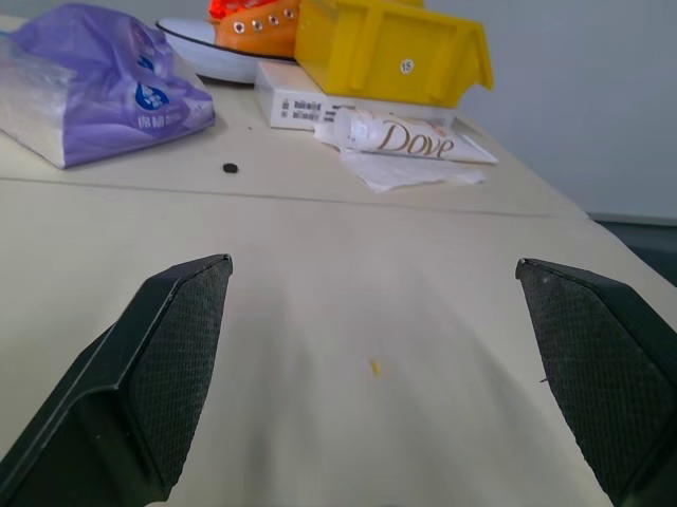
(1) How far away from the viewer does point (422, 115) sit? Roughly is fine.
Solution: Around 43 cm.
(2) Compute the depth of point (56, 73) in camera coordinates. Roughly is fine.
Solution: Around 24 cm.
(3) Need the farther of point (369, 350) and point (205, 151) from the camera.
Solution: Point (205, 151) is farther.
